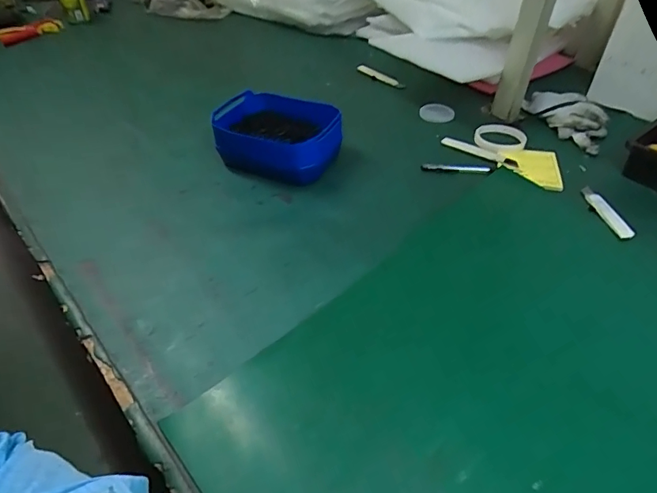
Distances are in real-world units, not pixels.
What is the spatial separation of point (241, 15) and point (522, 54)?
0.953 m

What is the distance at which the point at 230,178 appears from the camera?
28.88 inches

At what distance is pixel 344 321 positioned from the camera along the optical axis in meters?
0.514

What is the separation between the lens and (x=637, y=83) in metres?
0.903

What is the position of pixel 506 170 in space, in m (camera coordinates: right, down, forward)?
(0.294, -0.125, 0.739)

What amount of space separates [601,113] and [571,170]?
18.2 centimetres

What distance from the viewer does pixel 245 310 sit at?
1.773 ft

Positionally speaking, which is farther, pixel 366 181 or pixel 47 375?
pixel 47 375

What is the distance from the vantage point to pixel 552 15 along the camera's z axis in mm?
787

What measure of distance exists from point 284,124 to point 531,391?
578 millimetres

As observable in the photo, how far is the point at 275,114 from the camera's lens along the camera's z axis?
0.806m

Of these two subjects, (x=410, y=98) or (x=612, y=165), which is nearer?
(x=612, y=165)

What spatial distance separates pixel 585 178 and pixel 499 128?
17.9 centimetres

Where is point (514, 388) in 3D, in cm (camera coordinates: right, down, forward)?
(19.0, 14.5, 45.6)

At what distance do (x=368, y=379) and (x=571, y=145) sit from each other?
24.86 inches

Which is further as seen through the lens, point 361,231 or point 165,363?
point 361,231

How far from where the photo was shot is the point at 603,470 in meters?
0.406

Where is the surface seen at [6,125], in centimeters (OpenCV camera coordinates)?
(-86.7, -32.6, 120.2)

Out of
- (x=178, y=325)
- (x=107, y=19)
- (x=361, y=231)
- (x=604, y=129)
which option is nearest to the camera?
(x=178, y=325)

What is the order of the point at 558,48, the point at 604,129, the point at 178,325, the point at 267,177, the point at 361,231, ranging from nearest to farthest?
the point at 178,325 → the point at 361,231 → the point at 267,177 → the point at 604,129 → the point at 558,48

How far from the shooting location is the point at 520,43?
81.0 centimetres

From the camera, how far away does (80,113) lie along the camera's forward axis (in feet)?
3.828

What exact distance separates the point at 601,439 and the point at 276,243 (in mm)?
432
